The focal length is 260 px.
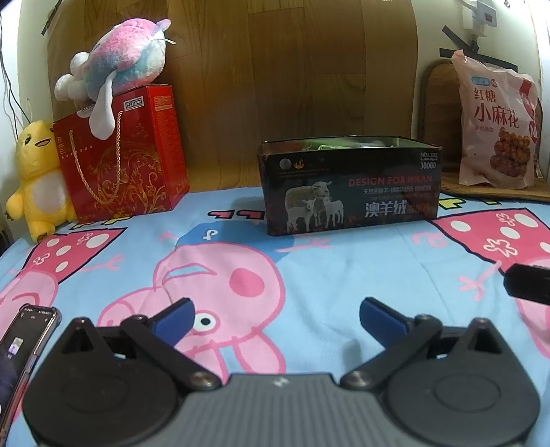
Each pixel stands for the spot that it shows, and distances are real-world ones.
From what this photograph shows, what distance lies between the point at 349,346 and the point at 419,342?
7.9 centimetres

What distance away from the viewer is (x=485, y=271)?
0.17 m

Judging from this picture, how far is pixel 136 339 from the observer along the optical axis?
0.234 ft

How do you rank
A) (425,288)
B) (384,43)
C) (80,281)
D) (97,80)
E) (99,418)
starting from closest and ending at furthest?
(99,418) → (425,288) → (80,281) → (97,80) → (384,43)

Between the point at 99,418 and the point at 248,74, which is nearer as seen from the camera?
the point at 99,418

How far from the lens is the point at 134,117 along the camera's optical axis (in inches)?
12.43

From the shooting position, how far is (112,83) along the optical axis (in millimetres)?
275

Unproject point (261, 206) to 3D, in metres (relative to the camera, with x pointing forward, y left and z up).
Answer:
(0.342, 0.018, 0.022)

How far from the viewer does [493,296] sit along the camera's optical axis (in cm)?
14.1

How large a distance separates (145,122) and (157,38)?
15.2 cm

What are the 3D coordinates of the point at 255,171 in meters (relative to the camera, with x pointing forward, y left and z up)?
(0.461, 0.036, 0.093)

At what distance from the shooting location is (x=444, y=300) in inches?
6.11

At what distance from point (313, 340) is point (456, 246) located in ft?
0.55

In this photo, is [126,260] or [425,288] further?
[126,260]

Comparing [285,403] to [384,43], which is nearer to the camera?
[285,403]

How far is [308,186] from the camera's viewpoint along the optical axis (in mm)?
247

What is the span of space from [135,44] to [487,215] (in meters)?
0.52

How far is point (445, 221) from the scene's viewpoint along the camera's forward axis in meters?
0.25

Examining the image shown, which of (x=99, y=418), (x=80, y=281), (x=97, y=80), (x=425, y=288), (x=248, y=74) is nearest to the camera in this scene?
(x=99, y=418)

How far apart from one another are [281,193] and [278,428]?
0.22 metres

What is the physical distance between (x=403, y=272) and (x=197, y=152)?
393 millimetres

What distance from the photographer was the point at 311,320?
162 millimetres

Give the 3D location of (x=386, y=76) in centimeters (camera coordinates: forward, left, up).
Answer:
(33.8, -17.1, 23.2)
